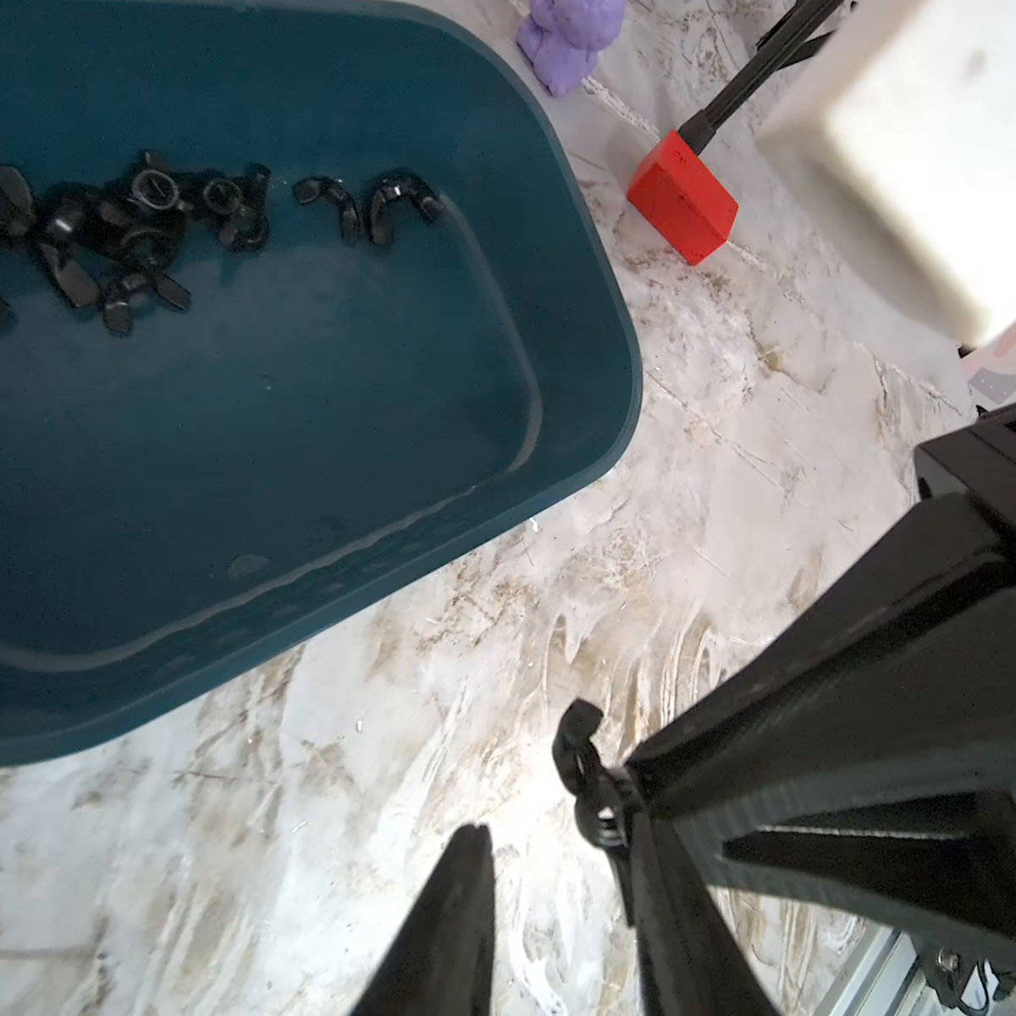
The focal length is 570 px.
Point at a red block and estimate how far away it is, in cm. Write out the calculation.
Pixel: (674, 192)
Edges: (645, 159), (725, 241)
Size in pixels = √((725 - 645)² + (241 - 159)²) = 115 px
Real size ≈ 6.0 cm
Depth = focal length × real size / size in pixels = 570 × 6.0 / 115 = 29.7 cm
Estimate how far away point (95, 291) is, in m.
0.18
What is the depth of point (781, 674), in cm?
9.9
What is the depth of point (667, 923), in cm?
7.0
